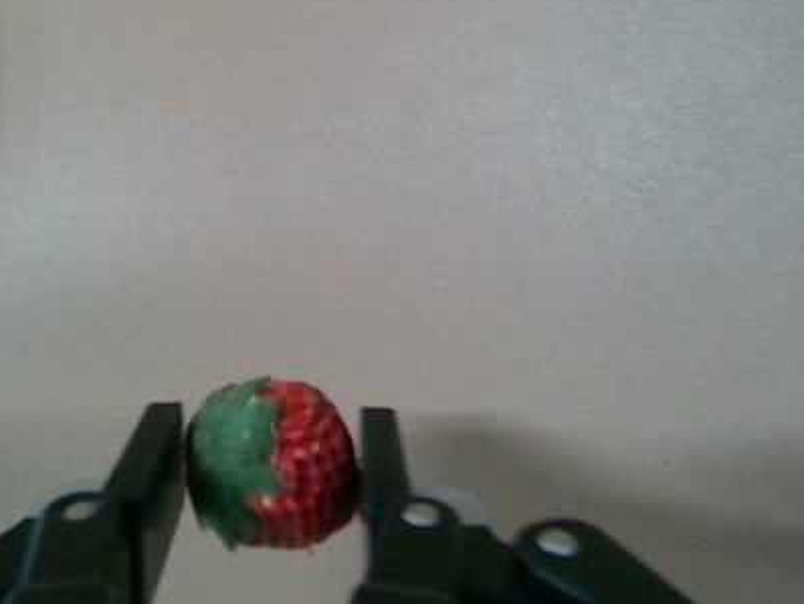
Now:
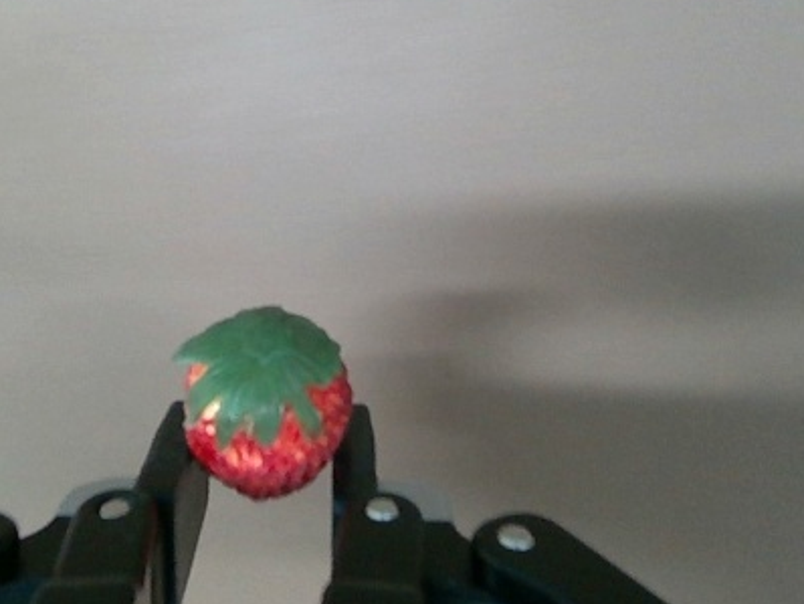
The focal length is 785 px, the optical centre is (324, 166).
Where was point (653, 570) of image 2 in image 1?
out of view
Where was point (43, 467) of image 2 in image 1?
[689, 221]
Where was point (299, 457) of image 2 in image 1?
moved
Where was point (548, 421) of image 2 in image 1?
out of view
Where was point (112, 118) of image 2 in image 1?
out of view
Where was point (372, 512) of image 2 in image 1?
on the gripper
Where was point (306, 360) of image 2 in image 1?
moved
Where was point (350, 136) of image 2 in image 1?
out of view
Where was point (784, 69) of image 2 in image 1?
out of view
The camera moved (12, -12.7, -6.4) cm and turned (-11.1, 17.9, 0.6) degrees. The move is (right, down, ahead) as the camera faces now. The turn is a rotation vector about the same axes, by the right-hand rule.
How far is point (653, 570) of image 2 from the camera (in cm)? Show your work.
In image 1: out of view, so can't triangulate
Estimated depth ≈ 21.8 cm
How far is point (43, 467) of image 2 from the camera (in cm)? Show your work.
In image 1: (689, 221)
Lens distortion: small
Corrected for the turn = (689, 221) rotated by (11.1, -17.9, -0.6) degrees = (421, 67)
Shift in y = 67 - 467 = -400 px
Pixels from centre = 67 - 166 = -99 px
Depth = (focal length * move down - pixels from centre * move ahead) / shift = (785 * (-12.7) - (-99) * (-6.4)) / (-400) = (-9969.5 - 633.6) / (-400) = -10603.1 / (-400) = 26.5 cm
